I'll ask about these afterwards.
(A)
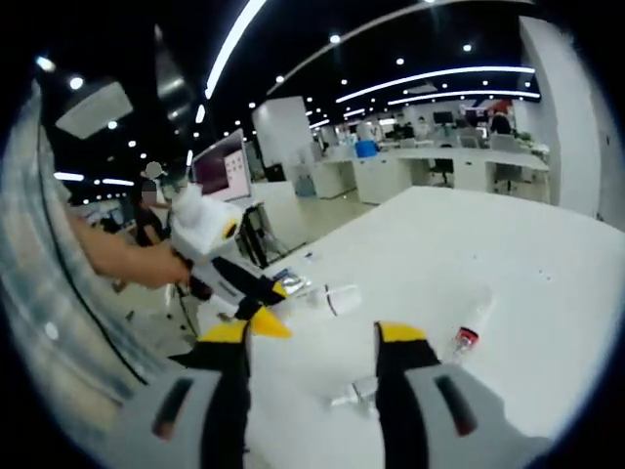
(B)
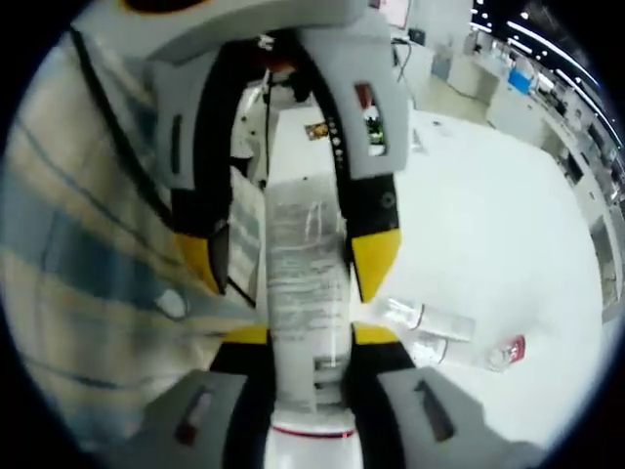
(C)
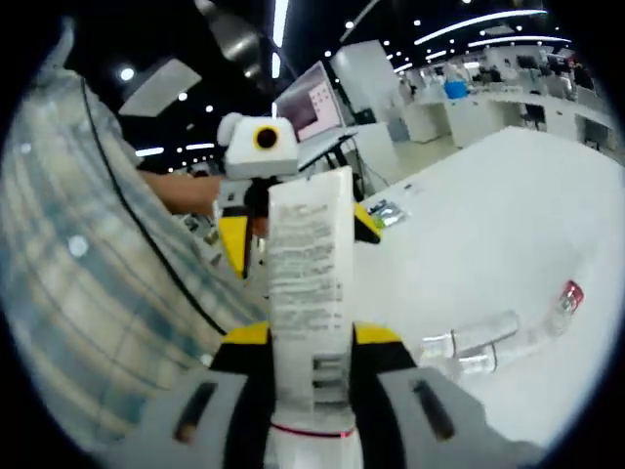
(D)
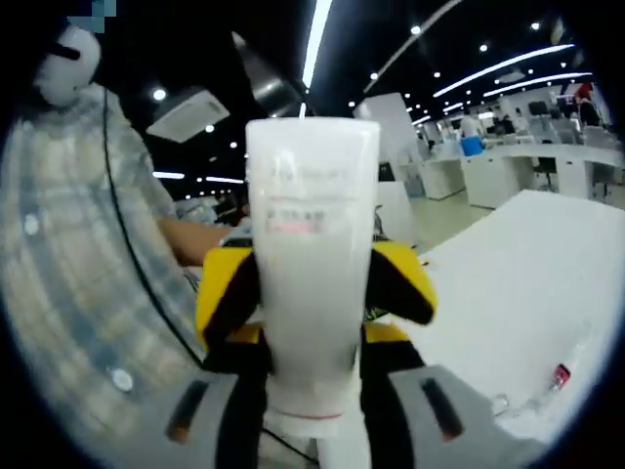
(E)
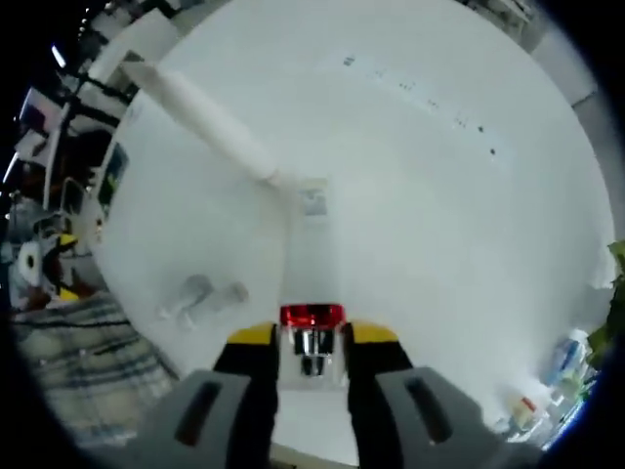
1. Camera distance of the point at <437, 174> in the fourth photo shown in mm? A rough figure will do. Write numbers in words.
three thousand six millimetres
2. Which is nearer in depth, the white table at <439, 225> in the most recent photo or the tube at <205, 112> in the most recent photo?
the tube
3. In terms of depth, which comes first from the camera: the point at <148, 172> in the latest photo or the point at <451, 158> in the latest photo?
the point at <451, 158> in the latest photo
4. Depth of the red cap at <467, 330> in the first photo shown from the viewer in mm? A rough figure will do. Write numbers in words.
two hundred nine millimetres
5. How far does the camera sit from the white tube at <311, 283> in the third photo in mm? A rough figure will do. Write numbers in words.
ninety millimetres
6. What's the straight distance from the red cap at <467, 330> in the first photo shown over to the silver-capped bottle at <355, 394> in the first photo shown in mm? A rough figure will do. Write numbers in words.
one hundred eighty-two millimetres
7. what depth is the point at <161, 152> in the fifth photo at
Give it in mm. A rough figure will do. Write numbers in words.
two hundred forty-four millimetres
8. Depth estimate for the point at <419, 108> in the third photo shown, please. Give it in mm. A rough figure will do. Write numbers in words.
two thousand six hundred forty-six millimetres
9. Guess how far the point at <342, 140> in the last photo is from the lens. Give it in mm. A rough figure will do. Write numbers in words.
two hundred three millimetres
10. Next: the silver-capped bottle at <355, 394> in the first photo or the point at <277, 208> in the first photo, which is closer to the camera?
the silver-capped bottle at <355, 394> in the first photo
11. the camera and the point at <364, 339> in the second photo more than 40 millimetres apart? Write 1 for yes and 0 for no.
1
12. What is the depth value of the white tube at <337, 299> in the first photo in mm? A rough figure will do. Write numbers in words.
two hundred twelve millimetres
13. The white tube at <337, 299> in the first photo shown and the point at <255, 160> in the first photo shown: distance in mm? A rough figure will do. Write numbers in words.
five thousand three hundred ninety-five millimetres
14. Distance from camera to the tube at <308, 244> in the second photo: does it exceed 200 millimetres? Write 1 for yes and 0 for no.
0
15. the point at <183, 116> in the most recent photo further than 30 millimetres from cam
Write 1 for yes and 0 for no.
1
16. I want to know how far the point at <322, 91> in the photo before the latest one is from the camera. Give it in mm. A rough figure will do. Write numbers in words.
three thousand three hundred ninety-nine millimetres
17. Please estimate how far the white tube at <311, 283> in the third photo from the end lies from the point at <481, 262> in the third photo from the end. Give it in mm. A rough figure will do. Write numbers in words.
two hundred eighty-one millimetres
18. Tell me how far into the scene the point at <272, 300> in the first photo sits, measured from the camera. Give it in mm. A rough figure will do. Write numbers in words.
two hundred fifty-six millimetres
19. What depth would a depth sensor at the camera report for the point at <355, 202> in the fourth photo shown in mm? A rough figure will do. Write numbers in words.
sixty-seven millimetres
